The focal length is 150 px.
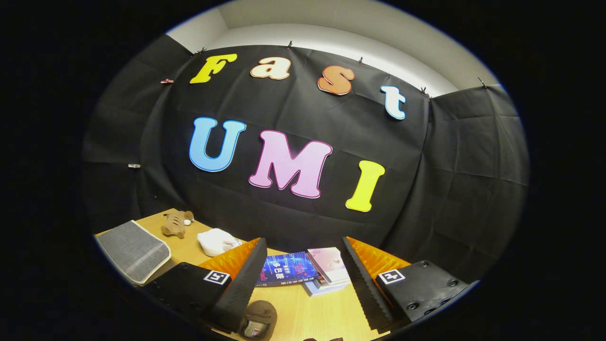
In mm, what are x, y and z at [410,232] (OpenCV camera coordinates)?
(610, 376, 714)

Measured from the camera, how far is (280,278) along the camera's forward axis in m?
0.401

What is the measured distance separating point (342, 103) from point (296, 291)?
0.979m

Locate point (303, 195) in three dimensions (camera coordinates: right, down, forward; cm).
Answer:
(-1.5, 10.3, 74.5)

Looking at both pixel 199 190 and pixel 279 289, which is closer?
pixel 279 289

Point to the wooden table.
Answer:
(312, 312)

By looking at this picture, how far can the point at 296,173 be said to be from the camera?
0.735m

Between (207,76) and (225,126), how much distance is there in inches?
20.33

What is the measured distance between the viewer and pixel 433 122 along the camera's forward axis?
2.242 feet

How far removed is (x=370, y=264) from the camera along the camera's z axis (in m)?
0.088

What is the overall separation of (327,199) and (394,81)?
3.130ft

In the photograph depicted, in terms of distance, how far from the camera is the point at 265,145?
2.332ft

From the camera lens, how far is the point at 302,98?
694mm

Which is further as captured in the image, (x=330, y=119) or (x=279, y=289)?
(x=330, y=119)

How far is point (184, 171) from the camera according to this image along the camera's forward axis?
697mm

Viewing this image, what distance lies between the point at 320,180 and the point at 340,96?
52.1 cm

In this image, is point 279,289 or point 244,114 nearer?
point 279,289

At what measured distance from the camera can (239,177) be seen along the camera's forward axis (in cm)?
72.0
